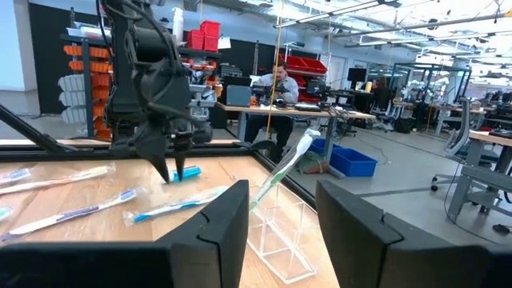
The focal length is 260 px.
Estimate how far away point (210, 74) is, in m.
2.302
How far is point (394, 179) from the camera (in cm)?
313.6
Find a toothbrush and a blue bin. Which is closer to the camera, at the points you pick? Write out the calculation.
Toothbrush: pixel (14, 234), depth ≈ 35.6 cm
Blue bin: pixel (353, 163), depth ≈ 300.9 cm
Depths: 35.6 < 300.9
Closer: toothbrush
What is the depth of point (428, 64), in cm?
538.3
